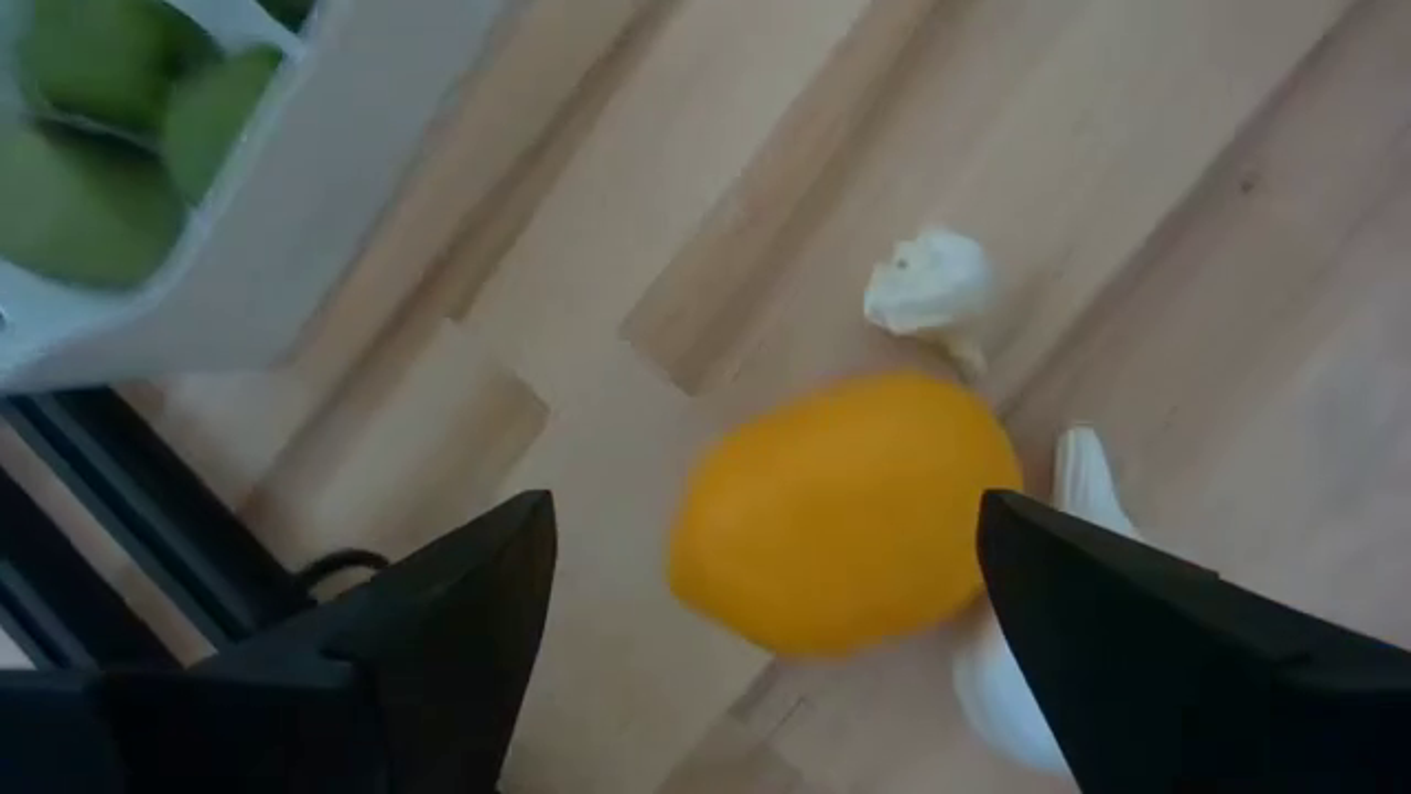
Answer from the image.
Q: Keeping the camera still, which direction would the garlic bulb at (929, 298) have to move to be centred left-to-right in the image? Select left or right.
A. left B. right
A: A. left
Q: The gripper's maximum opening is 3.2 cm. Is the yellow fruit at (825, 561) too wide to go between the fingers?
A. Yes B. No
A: A. Yes
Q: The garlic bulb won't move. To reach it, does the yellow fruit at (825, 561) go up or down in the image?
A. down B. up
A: B. up
